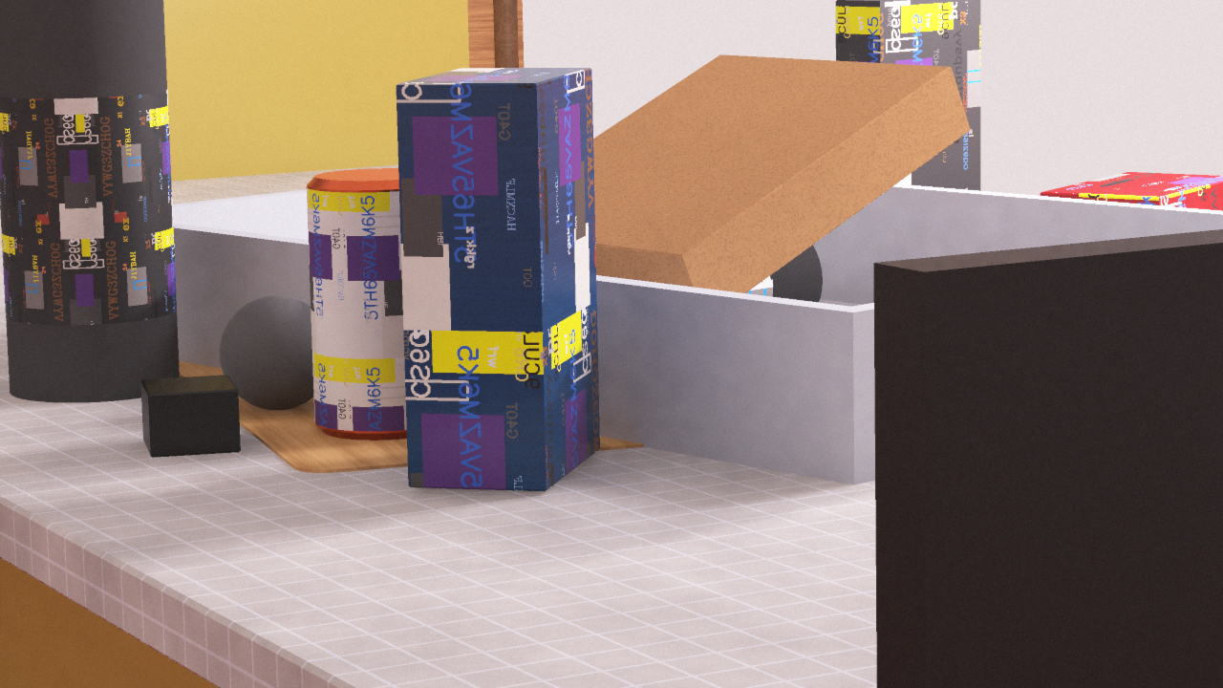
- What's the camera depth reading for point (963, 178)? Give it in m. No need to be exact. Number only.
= 1.9
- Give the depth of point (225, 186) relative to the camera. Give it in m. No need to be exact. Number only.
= 2.6
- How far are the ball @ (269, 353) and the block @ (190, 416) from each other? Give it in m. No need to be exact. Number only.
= 0.1
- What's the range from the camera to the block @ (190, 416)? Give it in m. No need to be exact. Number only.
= 1.4
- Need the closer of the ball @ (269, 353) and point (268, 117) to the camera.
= ball @ (269, 353)
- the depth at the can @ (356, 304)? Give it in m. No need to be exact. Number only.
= 1.4
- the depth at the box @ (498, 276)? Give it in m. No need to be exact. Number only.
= 1.3
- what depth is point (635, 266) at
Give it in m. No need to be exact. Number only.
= 1.5
